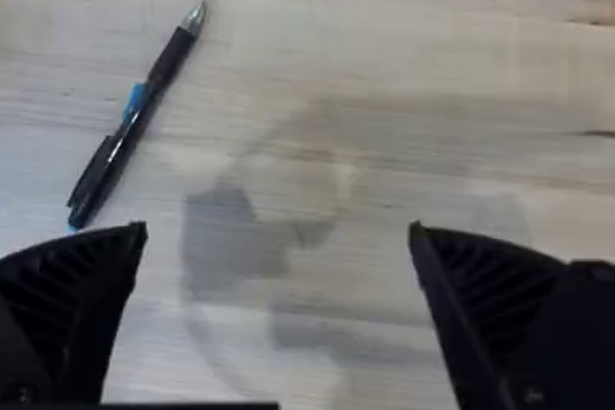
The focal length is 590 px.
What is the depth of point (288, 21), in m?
0.330
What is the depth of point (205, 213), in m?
0.338
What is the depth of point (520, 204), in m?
0.331
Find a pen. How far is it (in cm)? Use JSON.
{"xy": [105, 168], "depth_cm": 33.0}
